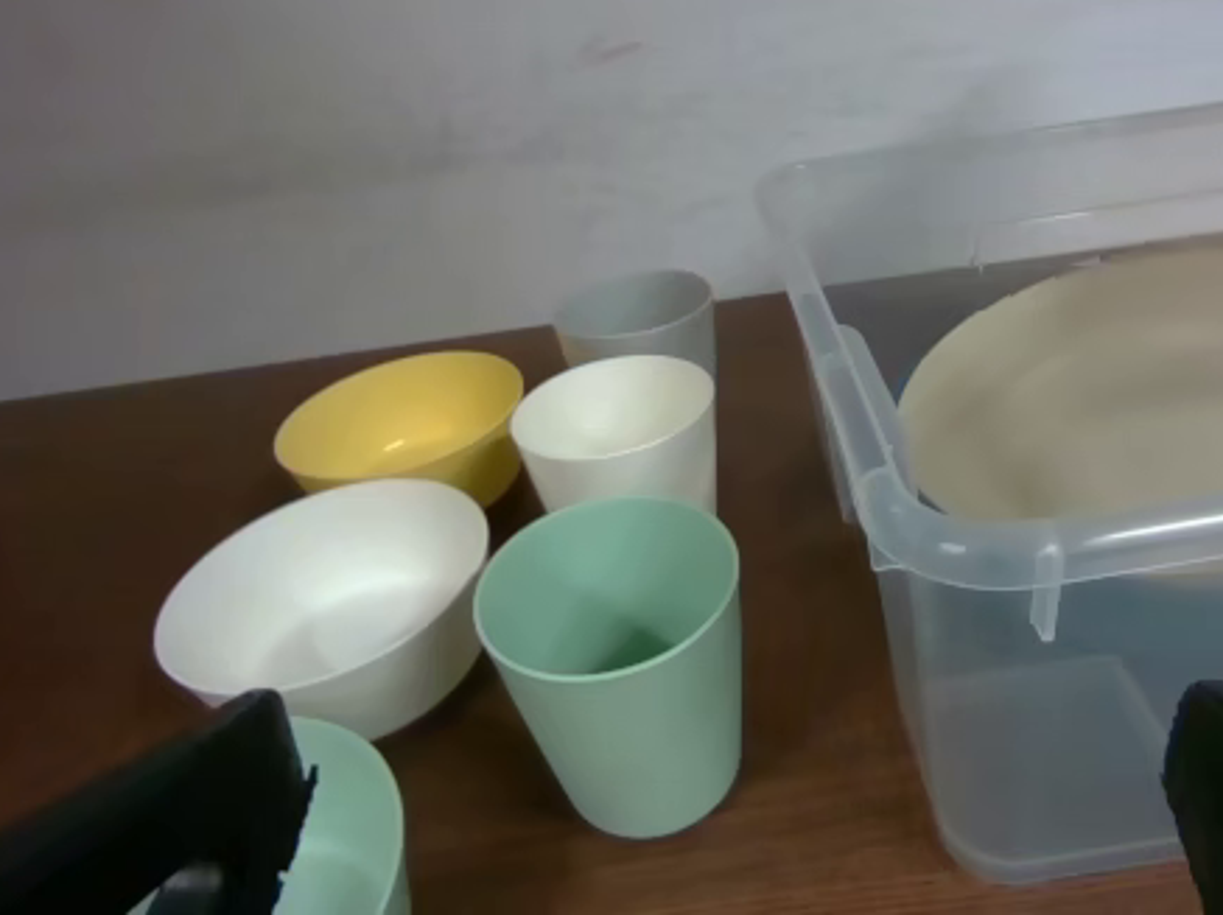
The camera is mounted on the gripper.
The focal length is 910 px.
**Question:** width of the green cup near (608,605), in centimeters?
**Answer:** 6.4 cm

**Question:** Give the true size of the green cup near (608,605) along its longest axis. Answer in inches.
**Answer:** 3.8 in

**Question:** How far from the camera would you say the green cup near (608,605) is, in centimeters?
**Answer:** 29.6 cm

